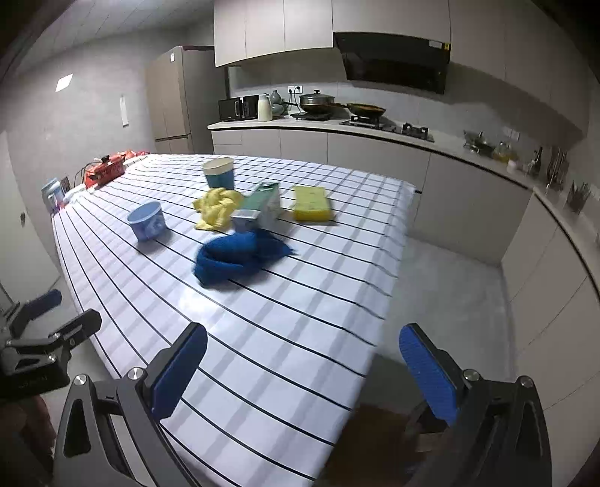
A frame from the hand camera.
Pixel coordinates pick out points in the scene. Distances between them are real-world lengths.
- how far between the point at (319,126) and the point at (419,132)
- 770 millimeters.
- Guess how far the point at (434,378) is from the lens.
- 69 millimeters.
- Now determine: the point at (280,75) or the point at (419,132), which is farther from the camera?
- The point at (280,75).
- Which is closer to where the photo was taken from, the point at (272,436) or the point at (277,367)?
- The point at (272,436).
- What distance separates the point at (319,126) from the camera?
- 1523 millimeters.
